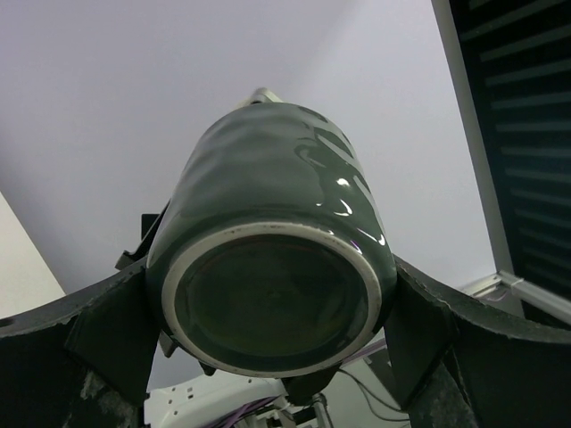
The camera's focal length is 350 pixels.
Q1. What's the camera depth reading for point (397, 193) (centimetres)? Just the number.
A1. 84.7

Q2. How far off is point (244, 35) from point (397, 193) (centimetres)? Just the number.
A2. 49.3

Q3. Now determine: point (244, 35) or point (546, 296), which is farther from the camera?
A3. point (546, 296)

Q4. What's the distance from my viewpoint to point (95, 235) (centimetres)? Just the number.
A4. 72.4

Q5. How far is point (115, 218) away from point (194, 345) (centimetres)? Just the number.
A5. 69.2

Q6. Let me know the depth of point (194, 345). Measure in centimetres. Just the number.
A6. 12.0

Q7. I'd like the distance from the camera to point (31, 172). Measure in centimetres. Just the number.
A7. 67.6

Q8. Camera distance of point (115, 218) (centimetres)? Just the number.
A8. 72.5

